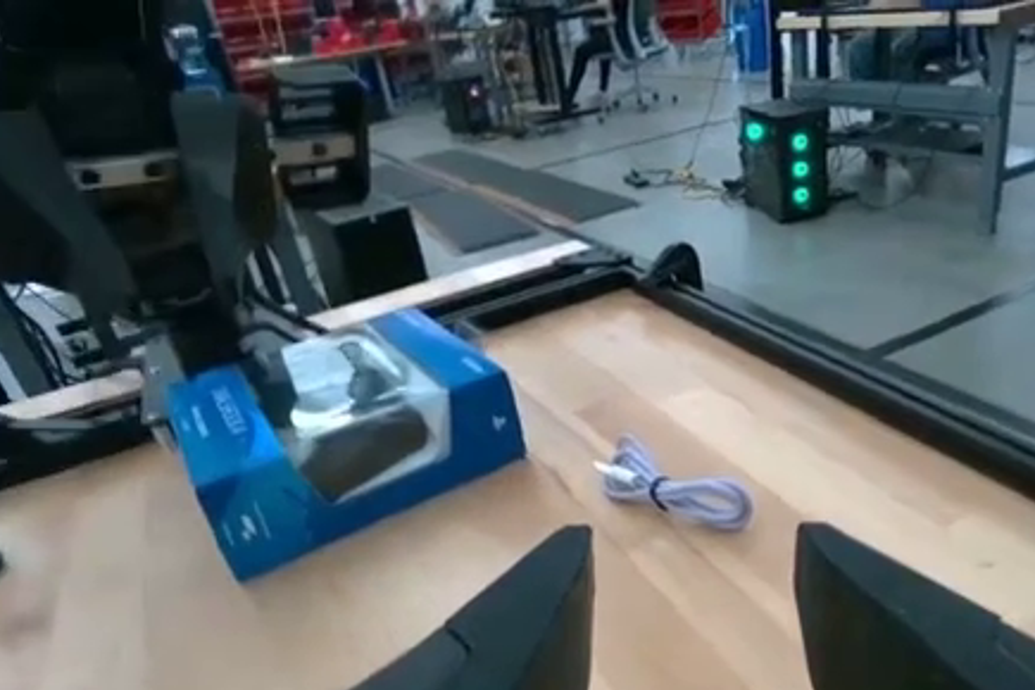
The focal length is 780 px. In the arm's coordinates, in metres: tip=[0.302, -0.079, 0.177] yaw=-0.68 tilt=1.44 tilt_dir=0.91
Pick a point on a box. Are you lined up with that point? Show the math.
Box: pixel (358, 419)
Spot straight below the gripper: below the image
Offset right in the image ≈ -0.190 m
Offset up in the image ≈ 0.312 m
Image right, in the arm's axes = (cos(yaw), sin(yaw)) = (cos(-0.68), sin(-0.68)) = (0.778, -0.629)
Image up, in the arm's axes = (-sin(yaw), cos(yaw)) = (0.629, 0.778)
Move = offset right × image right + offset up × image up = -0.190 × (0.778, -0.629) + 0.312 × (0.629, 0.778) = (0.048, 0.362) m
New position = tip + move = (0.302, -0.079) + (0.048, 0.362) = (0.350, 0.283) m
Distance to move = √(0.048² + 0.362²) = 0.365 m
Lined up (within 0.02 m)? 0.365 ≥ 0.02, so no
